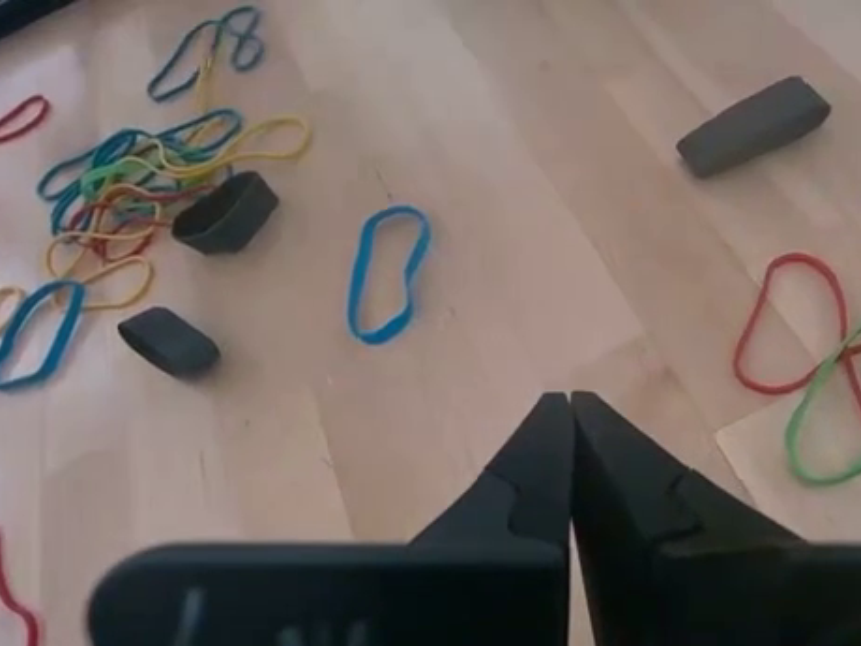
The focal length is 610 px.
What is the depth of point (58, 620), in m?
0.252
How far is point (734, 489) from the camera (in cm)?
21.2
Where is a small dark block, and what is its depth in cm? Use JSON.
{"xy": [783, 111], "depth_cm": 25.4}
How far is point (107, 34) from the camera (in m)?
0.452
